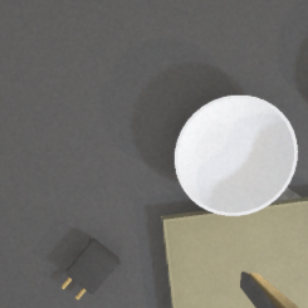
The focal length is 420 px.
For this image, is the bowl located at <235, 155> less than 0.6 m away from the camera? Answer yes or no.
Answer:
yes
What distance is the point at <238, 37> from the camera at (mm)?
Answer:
approximately 422 mm
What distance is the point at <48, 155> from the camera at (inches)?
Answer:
approximately 16.3 in
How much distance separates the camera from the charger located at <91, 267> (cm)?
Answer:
approximately 42.6 cm
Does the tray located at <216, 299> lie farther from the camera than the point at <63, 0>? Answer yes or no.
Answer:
yes
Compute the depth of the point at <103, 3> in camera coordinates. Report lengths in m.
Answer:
approximately 0.396 m
